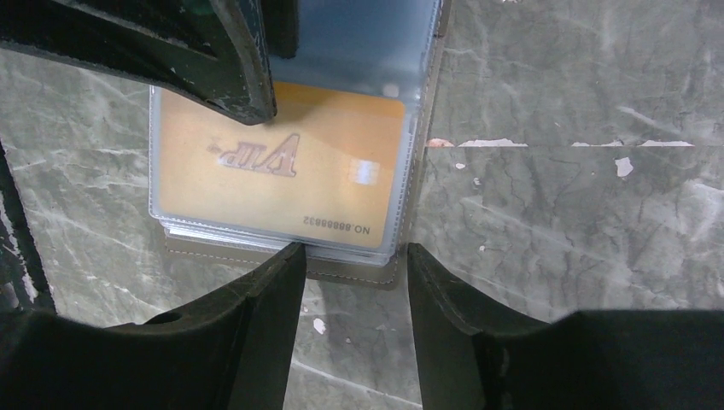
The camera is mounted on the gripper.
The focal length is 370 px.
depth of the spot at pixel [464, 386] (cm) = 6
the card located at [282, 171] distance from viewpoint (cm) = 13
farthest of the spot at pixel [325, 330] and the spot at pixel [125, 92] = spot at pixel [325, 330]
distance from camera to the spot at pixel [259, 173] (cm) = 14
